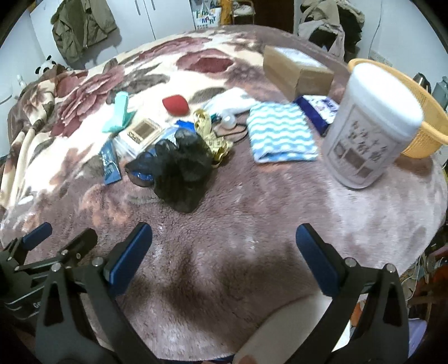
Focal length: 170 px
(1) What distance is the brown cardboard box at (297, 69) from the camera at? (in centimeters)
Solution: 24.2
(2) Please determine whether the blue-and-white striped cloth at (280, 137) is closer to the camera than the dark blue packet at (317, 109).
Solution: Yes
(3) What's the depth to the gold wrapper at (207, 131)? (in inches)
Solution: 8.5
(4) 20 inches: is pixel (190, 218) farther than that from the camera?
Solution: No
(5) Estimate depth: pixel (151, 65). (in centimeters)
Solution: 50.0
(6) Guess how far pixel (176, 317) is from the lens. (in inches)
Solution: 5.2
